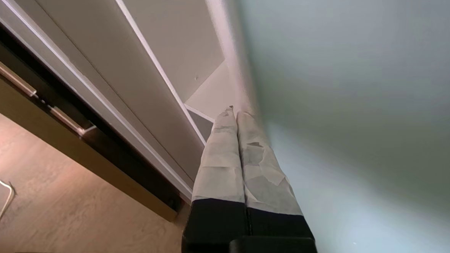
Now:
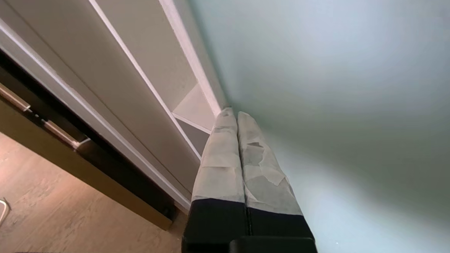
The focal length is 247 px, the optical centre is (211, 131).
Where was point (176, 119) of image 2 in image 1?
[188, 110]
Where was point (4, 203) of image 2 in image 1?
[9, 187]
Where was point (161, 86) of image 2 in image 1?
[173, 74]
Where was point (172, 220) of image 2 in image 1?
[177, 212]
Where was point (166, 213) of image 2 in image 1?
[171, 204]
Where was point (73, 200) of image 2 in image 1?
[77, 188]
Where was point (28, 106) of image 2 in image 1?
[34, 91]
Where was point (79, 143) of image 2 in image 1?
[84, 130]
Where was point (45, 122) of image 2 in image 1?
[51, 108]
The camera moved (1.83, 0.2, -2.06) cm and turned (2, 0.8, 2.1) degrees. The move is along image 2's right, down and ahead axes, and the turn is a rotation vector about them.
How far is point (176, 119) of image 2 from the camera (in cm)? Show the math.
In image 1: (188, 110)
Lens distortion: small
Corrected for the turn = (188, 110) rotated by (-2, -0.8, -2.1) degrees = (184, 120)
Disparity in x = 184 − 176 = 8 px, too small to triangulate
Estimated depth ≈ 55.4 cm
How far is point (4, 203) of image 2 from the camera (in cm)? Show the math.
In image 1: (9, 187)
Lens distortion: small
Corrected for the turn = (9, 187) rotated by (-2, -0.8, -2.1) degrees = (4, 204)
Disparity in y = 204 − 203 = 1 px, too small to triangulate
Estimated depth ≈ 133.0 cm
